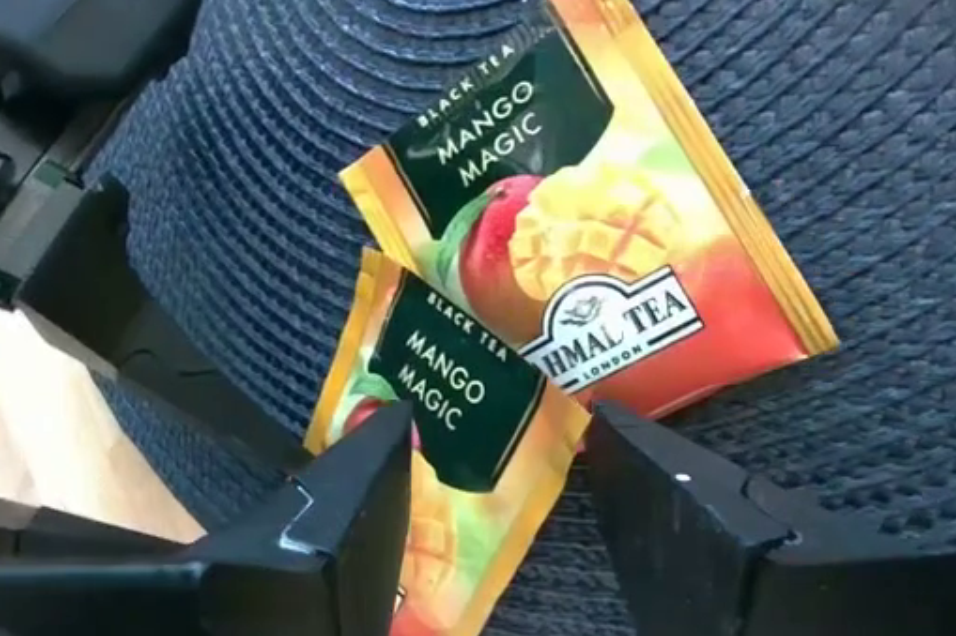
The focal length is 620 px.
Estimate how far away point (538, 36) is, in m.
0.12
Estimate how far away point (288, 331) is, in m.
0.15
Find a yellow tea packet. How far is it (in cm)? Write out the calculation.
Position in the image: (555, 197)
Edge pixels: (471, 70), (681, 403)
Span in the image = sqrt((681 - 471)**2 + (403 - 70)**2) = 394 px
Real span ~ 7.8 cm
Depth = focal length * real span / span in the image = 620 * 7.8 / 394 = 12.3 cm
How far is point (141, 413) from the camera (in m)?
0.18
